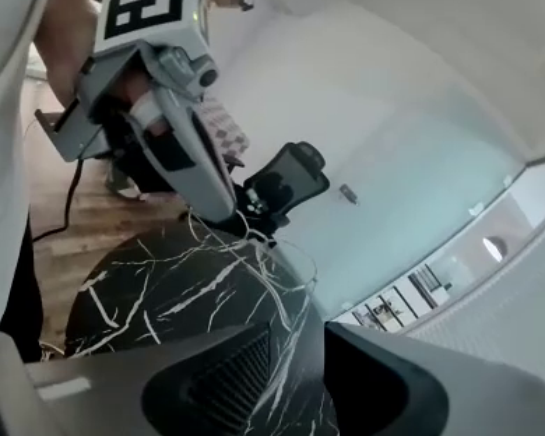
<question>how far is the surface at (368,39) from the table at (155,294) in real life</question>
<answer>around 2.55 metres</answer>
